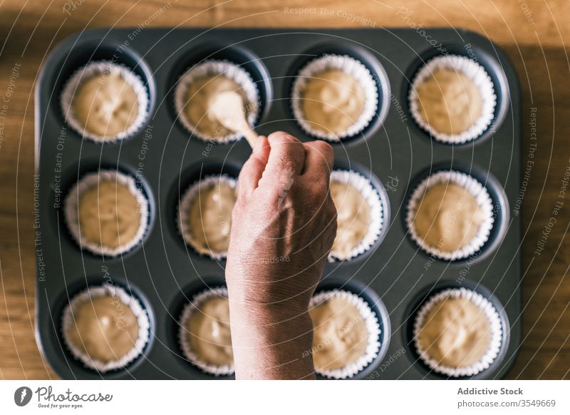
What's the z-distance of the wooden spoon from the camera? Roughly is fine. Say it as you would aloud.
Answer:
Fifty-six centimetres
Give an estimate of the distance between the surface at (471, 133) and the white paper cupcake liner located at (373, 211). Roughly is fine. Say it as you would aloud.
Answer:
Nine centimetres
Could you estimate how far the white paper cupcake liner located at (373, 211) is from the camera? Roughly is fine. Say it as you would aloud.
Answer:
Fifty-six centimetres
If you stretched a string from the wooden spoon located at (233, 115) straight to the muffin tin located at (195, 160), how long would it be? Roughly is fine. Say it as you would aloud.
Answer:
Four centimetres
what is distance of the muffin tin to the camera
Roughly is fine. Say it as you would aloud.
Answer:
Fifty-five centimetres
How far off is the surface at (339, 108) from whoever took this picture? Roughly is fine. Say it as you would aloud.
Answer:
Fifty-seven centimetres
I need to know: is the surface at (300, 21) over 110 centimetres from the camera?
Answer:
No
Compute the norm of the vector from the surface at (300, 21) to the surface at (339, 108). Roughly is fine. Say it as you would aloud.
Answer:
Seven centimetres
